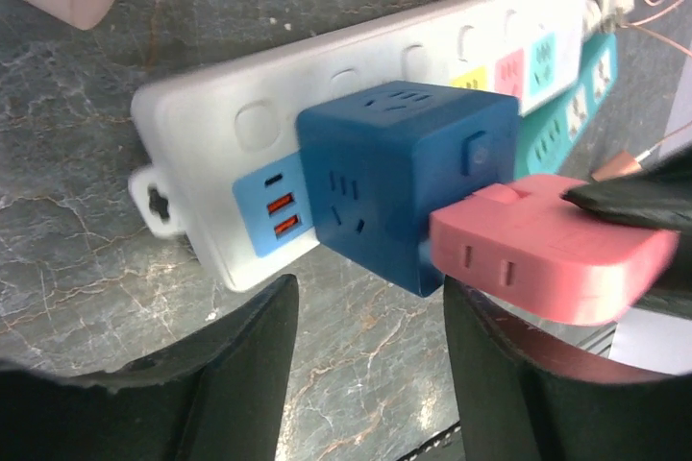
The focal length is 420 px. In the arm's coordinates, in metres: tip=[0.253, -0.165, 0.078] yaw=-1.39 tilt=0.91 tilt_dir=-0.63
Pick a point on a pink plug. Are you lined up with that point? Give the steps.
Pink plug: at (546, 254)
Spot straight below the gripper: (369, 283)
Offset right in the picture ≈ -0.001 m
Offset up in the picture ≈ 0.029 m
Picture right, in the arm's axes = (cos(yaw), sin(yaw)) = (cos(-1.39), sin(-1.39)) = (0.180, -0.984)
Picture up, in the arm's axes = (-sin(yaw), cos(yaw)) = (0.984, 0.180)
Move = offset right · picture right + offset up · picture up = -0.001 · (0.180, -0.984) + 0.029 · (0.984, 0.180) = (0.028, 0.006) m
New position = tip + move = (0.253, -0.165) + (0.028, 0.006) = (0.281, -0.159) m
Distance to move = √(0.028² + 0.006²) = 0.029 m
Lined up (within 0.02 m)? 0.029 ≥ 0.02, so no
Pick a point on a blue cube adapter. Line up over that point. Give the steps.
Blue cube adapter: at (394, 174)
Spot straight below the gripper: (369, 283)
Offset right in the picture ≈ -0.003 m
Offset up in the picture ≈ 0.042 m
Picture right, in the arm's axes = (cos(yaw), sin(yaw)) = (cos(-1.39), sin(-1.39)) = (0.180, -0.984)
Picture up, in the arm's axes = (-sin(yaw), cos(yaw)) = (0.984, 0.180)
Move = offset right · picture right + offset up · picture up = -0.003 · (0.180, -0.984) + 0.042 · (0.984, 0.180) = (0.041, 0.011) m
New position = tip + move = (0.253, -0.165) + (0.041, 0.011) = (0.294, -0.154) m
Distance to move = √(0.041² + 0.011²) = 0.042 m
Already lined up (within 0.02 m)? 0.042 ≥ 0.02, so no
